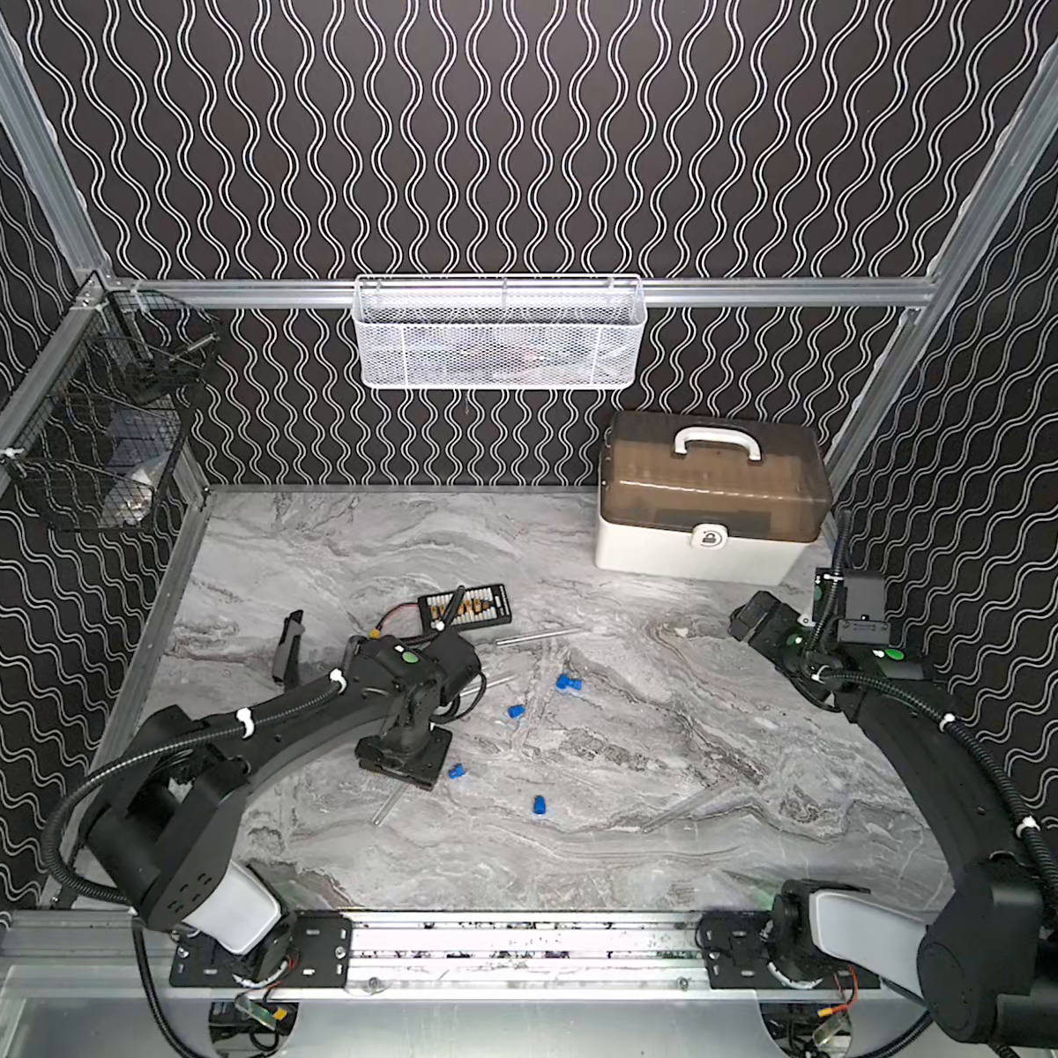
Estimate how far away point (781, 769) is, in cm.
90.2
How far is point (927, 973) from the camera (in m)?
0.460
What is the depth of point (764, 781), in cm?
89.1
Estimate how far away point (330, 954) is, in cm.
75.4
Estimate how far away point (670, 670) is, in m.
0.998
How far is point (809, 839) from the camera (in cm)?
84.5
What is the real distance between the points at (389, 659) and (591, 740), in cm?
42.2
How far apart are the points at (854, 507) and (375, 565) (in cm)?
86.6
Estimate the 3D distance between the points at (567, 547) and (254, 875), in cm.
72.0
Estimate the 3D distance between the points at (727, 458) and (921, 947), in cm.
67.7
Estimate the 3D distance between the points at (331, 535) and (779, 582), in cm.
76.5
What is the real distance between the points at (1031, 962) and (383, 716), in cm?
47.6
